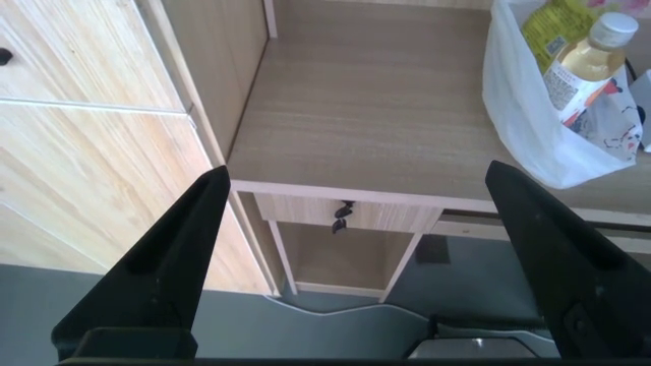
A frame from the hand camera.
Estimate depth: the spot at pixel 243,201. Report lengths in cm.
56.8 centimeters.
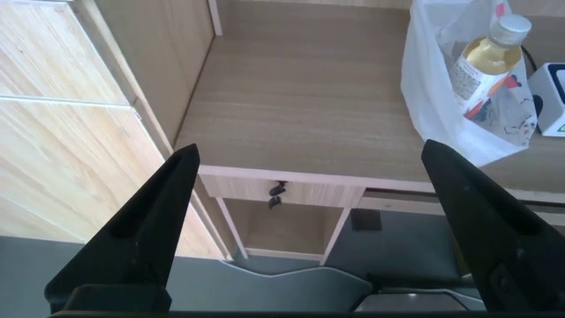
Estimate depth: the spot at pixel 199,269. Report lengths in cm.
106.5 centimeters.
